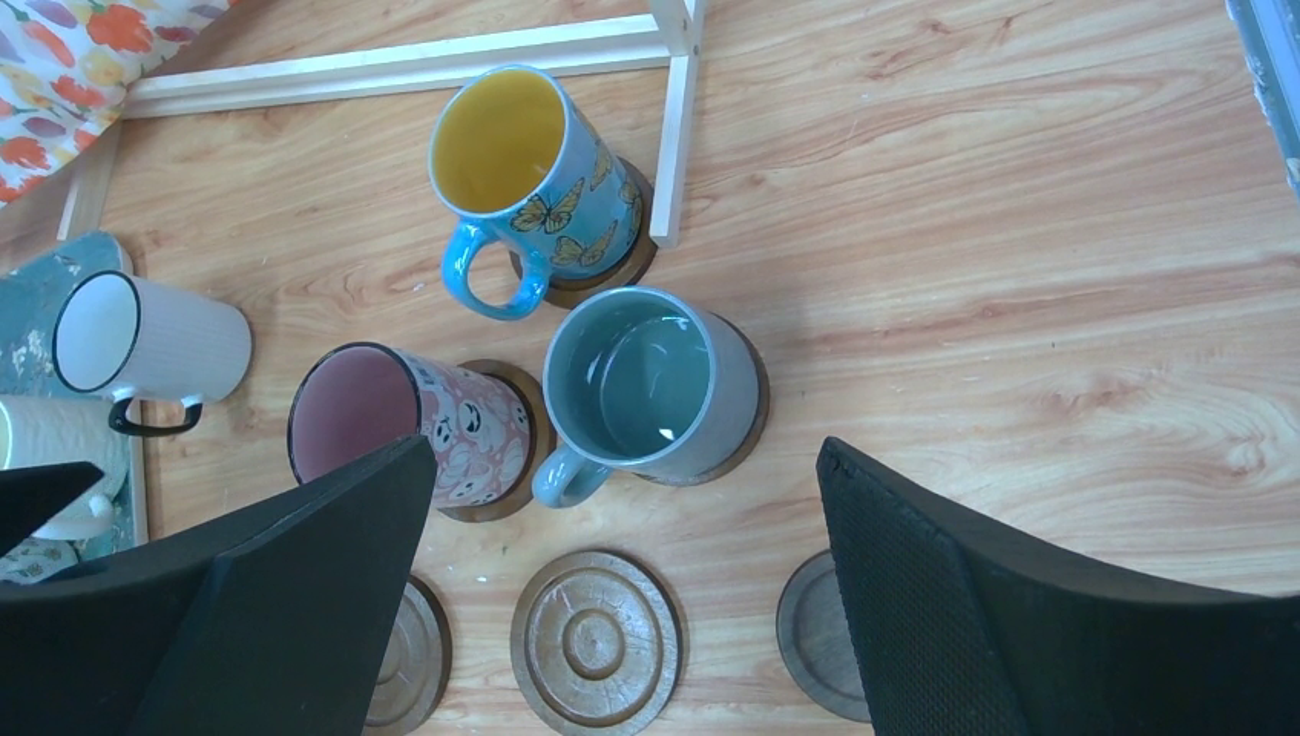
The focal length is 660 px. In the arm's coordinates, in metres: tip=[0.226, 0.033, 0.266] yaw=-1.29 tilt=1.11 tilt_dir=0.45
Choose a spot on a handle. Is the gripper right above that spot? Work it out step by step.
Handle: pixel (471, 236)
Where the gripper would land: (778, 488)
Error right in the picture ≈ -0.140 m
Error up in the picture ≈ 0.128 m
Picture right, in the arm's axes = (cos(yaw), sin(yaw)) = (cos(-1.29), sin(-1.29)) = (0.277, -0.961)
Picture up, in the arm's axes = (-sin(yaw), cos(yaw)) = (0.961, 0.277)
Move = error right * picture right + error up * picture up = -0.140 * (0.277, -0.961) + 0.128 * (0.961, 0.277) = (0.084, 0.170) m
Target = tip + move = (0.226, 0.033) + (0.084, 0.170) = (0.310, 0.203) m
Length of the move = sqrt(0.084^2 + 0.170^2) = 0.190 m
Lined up (within 0.02 m)? 0.190 >= 0.02, so no
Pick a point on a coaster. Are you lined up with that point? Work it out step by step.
Coaster: pixel (598, 627)
Where the gripper would land: (778, 488)
Error right in the picture ≈ -0.110 m
Error up in the picture ≈ -0.083 m
Picture right, in the arm's axes = (cos(yaw), sin(yaw)) = (cos(-1.29), sin(-1.29)) = (0.277, -0.961)
Picture up, in the arm's axes = (-sin(yaw), cos(yaw)) = (0.961, 0.277)
Move = error right * picture right + error up * picture up = -0.110 * (0.277, -0.961) + (-0.083) * (0.961, 0.277) = (-0.110, 0.083) m
Target = tip + move = (0.226, 0.033) + (-0.110, 0.083) = (0.116, 0.116) m
Length of the move = sqrt((-0.110)^2 + 0.083^2) = 0.138 m
Lined up (within 0.02 m)? 0.138 >= 0.02, so no
